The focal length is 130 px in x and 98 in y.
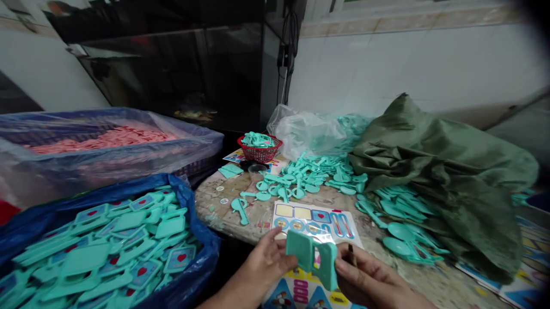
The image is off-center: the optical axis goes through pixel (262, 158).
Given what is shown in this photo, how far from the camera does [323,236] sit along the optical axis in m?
0.322

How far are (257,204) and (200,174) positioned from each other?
606 mm

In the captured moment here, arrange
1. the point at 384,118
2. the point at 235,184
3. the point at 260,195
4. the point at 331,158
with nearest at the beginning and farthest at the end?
the point at 260,195, the point at 235,184, the point at 331,158, the point at 384,118

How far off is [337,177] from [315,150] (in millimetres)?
239

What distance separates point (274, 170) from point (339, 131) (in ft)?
1.260

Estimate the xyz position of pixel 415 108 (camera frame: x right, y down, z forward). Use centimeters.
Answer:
(71.3, -30.6, 62.7)

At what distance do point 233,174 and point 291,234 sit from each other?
35.6cm

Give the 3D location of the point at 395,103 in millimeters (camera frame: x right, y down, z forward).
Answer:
(675, -368, 685)

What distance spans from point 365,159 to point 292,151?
0.846 ft

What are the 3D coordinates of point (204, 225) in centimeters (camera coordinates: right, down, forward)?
(-13.8, 21.2, 31.7)

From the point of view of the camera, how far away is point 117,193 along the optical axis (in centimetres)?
38.7

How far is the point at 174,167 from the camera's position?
50.6 cm

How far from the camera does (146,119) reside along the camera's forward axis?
900mm

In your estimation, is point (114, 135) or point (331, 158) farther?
point (114, 135)

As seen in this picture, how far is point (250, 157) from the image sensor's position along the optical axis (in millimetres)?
569

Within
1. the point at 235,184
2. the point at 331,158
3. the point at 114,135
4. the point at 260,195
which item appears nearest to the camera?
the point at 260,195

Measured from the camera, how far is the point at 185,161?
0.547 metres

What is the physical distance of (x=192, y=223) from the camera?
31.9 cm

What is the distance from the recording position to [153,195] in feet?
1.307

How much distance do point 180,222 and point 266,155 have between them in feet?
1.265

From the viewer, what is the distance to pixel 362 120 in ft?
2.632

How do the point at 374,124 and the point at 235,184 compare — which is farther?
the point at 374,124
